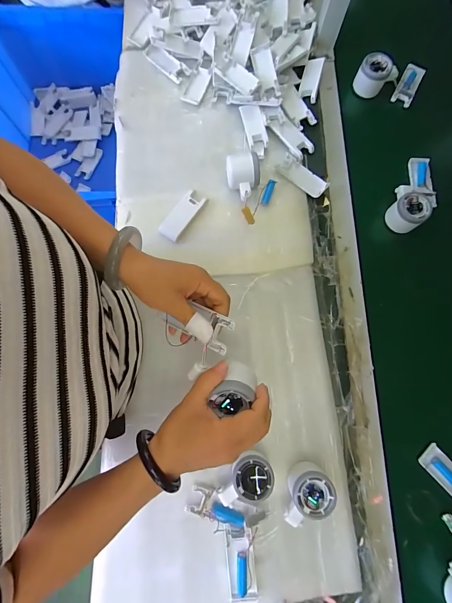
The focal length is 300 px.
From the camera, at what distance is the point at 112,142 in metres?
0.908

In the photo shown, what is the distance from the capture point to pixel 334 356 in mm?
509

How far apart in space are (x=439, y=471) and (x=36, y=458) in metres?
0.566

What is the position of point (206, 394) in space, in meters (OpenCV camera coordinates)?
(-0.020, 0.097, 0.310)

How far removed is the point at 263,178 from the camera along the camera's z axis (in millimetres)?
572

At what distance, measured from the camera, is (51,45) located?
80.7 centimetres

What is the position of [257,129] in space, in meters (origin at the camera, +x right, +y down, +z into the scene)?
(0.062, -0.335, 0.585)

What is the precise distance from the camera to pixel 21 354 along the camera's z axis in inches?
8.37

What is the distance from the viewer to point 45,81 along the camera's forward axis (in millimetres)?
888

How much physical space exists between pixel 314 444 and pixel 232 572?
0.213 metres

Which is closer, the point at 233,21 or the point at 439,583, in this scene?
the point at 439,583

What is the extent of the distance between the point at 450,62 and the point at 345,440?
0.878 meters

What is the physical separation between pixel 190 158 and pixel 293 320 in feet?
1.196

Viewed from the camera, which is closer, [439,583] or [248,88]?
[439,583]

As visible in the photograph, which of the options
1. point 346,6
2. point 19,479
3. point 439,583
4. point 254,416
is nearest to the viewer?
point 19,479

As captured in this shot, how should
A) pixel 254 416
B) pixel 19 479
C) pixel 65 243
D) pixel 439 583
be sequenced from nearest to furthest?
pixel 19 479, pixel 65 243, pixel 254 416, pixel 439 583

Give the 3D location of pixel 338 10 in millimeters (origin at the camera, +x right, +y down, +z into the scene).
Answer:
(222, -574, 592)

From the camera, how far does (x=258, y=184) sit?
0.550 meters

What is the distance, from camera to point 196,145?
1.927ft

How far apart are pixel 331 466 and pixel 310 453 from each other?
0.126 ft

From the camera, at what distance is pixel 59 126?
2.985ft

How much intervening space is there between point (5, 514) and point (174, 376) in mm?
314

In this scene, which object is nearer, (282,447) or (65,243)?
(65,243)
